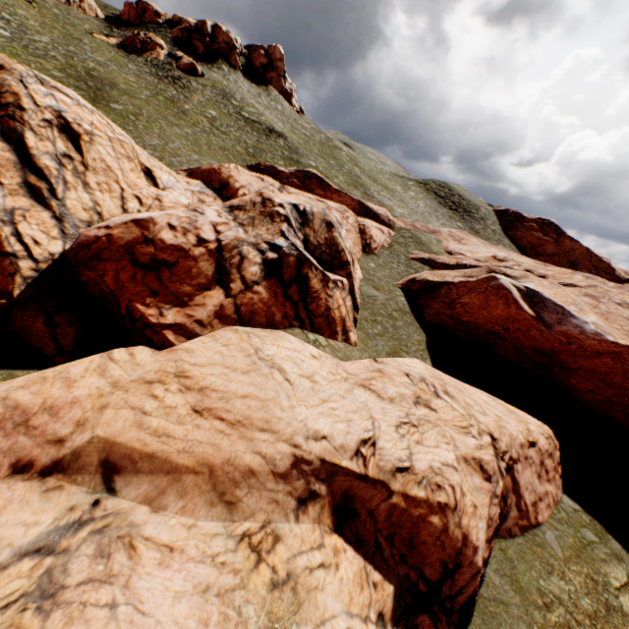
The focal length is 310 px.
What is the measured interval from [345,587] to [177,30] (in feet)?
235

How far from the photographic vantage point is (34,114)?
559 inches

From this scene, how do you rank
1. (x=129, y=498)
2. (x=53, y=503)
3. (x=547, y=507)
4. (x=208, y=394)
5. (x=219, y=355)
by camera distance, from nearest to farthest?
(x=53, y=503) → (x=129, y=498) → (x=208, y=394) → (x=219, y=355) → (x=547, y=507)

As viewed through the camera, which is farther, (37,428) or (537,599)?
(537,599)

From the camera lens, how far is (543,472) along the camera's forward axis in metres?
15.6

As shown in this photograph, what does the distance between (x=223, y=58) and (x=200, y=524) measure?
6689 centimetres

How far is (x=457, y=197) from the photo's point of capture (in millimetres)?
59344

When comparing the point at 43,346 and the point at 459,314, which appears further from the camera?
the point at 459,314

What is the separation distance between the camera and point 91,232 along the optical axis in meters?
12.1

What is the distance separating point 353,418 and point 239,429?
4039mm

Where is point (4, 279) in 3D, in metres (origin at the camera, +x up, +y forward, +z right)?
(1.30, 11.72, -11.55)

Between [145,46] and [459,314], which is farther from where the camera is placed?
[145,46]

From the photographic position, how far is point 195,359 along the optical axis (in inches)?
461

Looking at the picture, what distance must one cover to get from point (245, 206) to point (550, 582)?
21.7 m

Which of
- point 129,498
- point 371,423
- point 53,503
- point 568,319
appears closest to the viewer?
point 53,503

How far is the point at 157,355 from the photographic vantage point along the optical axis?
12070mm

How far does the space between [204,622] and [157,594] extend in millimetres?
1164

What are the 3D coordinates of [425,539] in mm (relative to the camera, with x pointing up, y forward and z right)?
(-6477, 9070, 3189)

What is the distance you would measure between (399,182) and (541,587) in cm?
5971

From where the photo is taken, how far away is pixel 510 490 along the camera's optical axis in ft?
44.9

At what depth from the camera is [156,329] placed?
12.7 metres

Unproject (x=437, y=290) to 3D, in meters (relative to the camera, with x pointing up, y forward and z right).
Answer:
(2.00, 26.16, 10.26)

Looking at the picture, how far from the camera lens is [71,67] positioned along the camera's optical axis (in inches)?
1308
